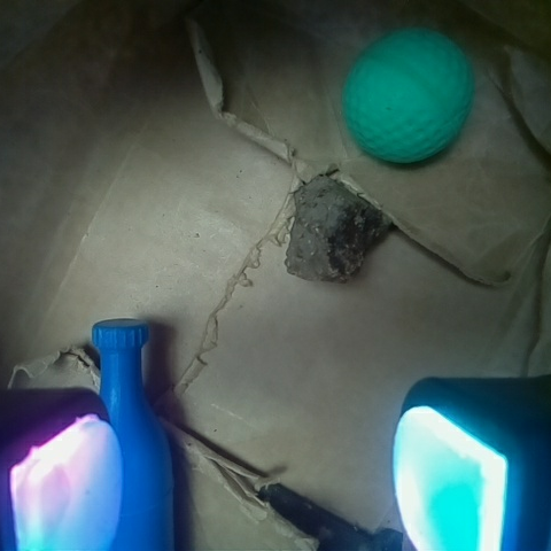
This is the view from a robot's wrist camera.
Q1. The smooth green ball at (409, 95) width?
A) 0.038 metres B) 0.007 metres C) 0.021 metres D) 0.012 metres
A1. A) 0.038 metres

Q2. Say how far the rock at (331, 229) is from the crumpled brown paper bag at (125, 229).
A) 0.333 metres B) 0.081 metres C) 0.165 metres D) 0.040 metres
A2. B) 0.081 metres

Q3. Need the farther of the smooth green ball at (409, 95) and the crumpled brown paper bag at (125, 229) from the camera.
A) the crumpled brown paper bag B) the smooth green ball
A3. A) the crumpled brown paper bag

